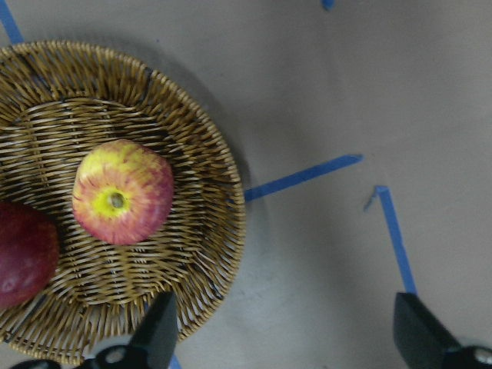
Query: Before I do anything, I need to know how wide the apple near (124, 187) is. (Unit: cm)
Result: around 7.0 cm
